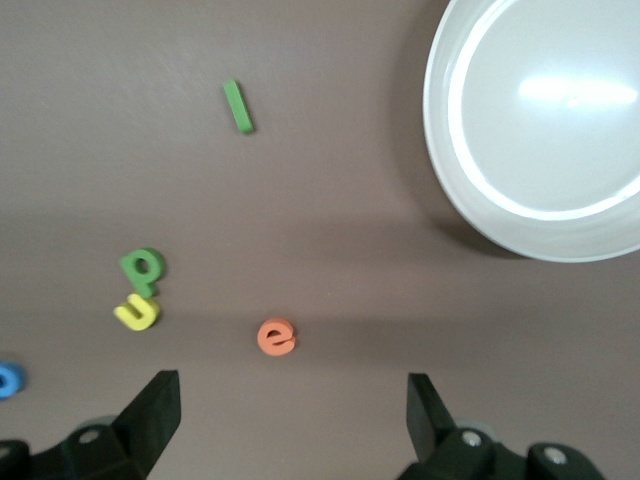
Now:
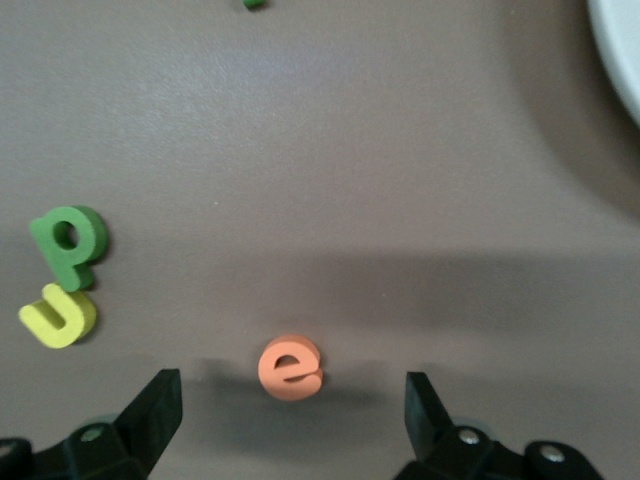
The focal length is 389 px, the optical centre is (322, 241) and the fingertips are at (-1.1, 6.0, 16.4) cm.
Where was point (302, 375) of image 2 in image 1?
[283, 341]
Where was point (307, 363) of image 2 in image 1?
[285, 334]
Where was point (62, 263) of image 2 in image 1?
[139, 282]
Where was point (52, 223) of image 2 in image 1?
[133, 259]
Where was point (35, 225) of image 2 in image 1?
[122, 260]
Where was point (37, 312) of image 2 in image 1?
[125, 310]
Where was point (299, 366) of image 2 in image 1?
[281, 336]
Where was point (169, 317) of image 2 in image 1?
[203, 310]
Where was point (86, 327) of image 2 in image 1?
[155, 318]
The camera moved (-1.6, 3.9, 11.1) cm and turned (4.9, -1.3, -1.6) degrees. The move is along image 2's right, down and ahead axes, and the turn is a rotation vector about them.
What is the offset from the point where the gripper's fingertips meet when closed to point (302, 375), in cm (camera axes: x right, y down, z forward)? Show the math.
Same point in image 1: (283, 341)
Lens distortion: small, but there's too little parallax to triangulate reliably
Depth: about 16.0 cm
Right of the camera = (x - centre x) * depth / focal length = (302 - 322) * 16.0 / 389 = -0.8 cm
Down from the camera = (y - centre y) * depth / focal length = (375 - 241) * 16.0 / 389 = 5.5 cm
Offset = (right, down, depth) - fingertips = (-0.8, 5.5, 16.0) - (-1.1, 6.0, 16.4) = (0.3, -0.5, -0.4) cm
Is that point where the fingertips would close? yes
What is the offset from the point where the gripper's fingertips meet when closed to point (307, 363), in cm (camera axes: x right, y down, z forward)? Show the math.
Same point in image 1: (285, 334)
Lens distortion: small
With the camera's turn undone = (285, 334) rotated by (-4.9, 1.3, 1.6) degrees = (290, 369)
Parallax in x = 290 - 307 = -17 px
Pixels from centre = 290 - 322 = -32 px
Depth = (focal length * move right - pixels from centre * move ahead) / parallax = (389 * (-1.6) - (-32) * 11.1) / (-17) = (-622.4 - (-355.2)) / (-17) = -267.2 / (-17) = 15.7 cm
Right of the camera = (x - centre x) * depth / focal length = (307 - 322) * 15.7 / 389 = -0.6 cm
Down from the camera = (y - centre y) * depth / focal length = (363 - 241) * 15.7 / 389 = 4.9 cm
Offset = (right, down, depth) - fingertips = (-0.6, 4.9, 15.7) - (-1.1, 6.0, 16.4) = (0.5, -1.1, -0.7) cm
Is that point where the fingertips would close? maybe
